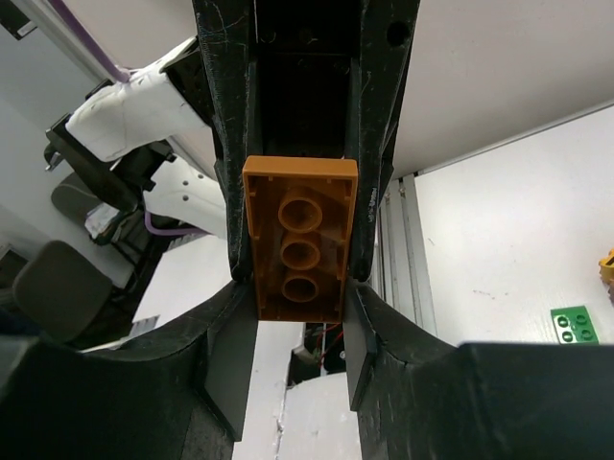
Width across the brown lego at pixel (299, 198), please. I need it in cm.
3.0
